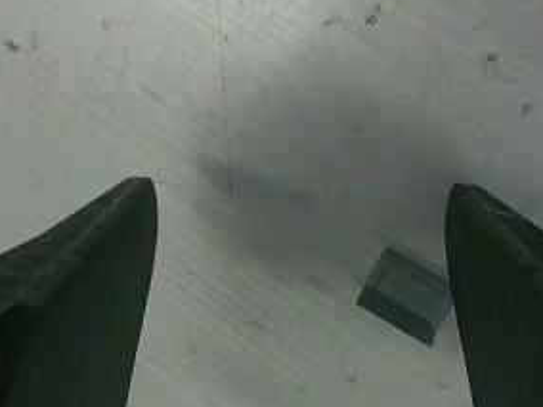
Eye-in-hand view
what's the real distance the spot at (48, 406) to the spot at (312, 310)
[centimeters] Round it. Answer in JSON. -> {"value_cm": 8}
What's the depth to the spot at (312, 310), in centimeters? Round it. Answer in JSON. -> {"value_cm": 17}
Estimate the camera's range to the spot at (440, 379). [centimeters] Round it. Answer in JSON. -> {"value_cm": 17}
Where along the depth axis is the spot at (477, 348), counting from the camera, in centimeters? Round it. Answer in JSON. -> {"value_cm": 13}
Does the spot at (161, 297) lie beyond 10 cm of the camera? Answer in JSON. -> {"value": true}
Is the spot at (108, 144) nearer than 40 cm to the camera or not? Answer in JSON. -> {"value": true}
